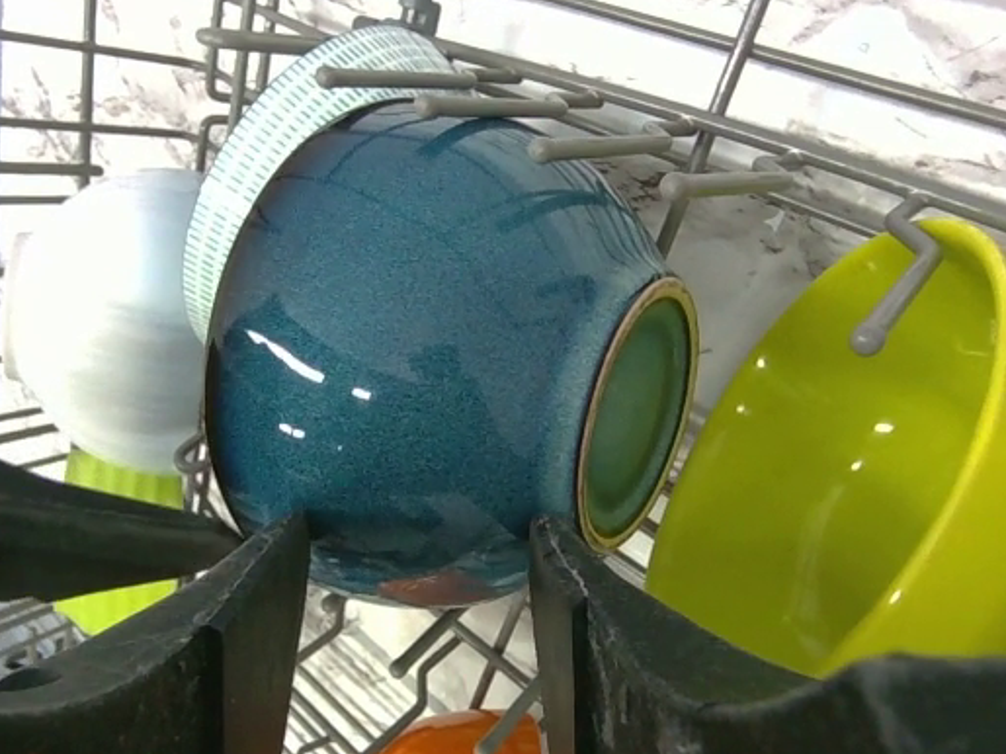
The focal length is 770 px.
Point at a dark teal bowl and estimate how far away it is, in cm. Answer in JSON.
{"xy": [454, 336], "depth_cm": 13.5}
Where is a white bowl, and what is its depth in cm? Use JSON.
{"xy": [102, 344], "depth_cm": 24.6}
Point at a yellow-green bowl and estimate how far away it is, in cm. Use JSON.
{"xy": [870, 506], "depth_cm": 19.5}
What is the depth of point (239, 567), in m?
0.112
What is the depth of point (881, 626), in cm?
10.7
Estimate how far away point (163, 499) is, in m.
0.313
